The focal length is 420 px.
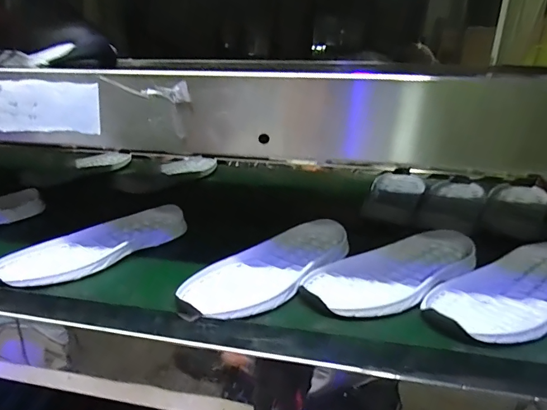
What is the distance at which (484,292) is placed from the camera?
1.680ft

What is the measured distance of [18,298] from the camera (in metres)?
0.419

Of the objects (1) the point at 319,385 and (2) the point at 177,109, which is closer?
(2) the point at 177,109

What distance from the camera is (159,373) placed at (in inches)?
47.25

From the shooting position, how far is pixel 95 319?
15.61 inches

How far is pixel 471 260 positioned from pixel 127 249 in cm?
45.0

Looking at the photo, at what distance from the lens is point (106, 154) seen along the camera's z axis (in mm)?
998

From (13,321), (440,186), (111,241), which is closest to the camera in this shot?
(111,241)

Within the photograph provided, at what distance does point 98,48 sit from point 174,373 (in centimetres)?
102.7

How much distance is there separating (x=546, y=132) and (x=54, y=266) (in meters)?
1.044

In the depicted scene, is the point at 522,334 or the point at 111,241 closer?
the point at 522,334

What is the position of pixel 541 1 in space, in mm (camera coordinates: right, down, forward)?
(537, -413, 942)

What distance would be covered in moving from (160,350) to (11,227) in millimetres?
702

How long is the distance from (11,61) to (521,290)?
65.8 centimetres

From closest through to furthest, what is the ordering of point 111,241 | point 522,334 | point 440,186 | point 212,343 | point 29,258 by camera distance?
point 212,343 < point 522,334 < point 29,258 < point 111,241 < point 440,186

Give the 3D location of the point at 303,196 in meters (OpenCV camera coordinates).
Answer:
(0.054, -0.015, 0.835)

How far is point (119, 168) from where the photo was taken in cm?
94.7

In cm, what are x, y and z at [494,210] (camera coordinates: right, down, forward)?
(36.2, 1.1, 75.1)

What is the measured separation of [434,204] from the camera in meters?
0.759

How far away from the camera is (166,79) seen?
449 millimetres

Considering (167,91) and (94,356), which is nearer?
(167,91)

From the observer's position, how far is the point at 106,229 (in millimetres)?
591

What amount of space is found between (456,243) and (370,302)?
216mm
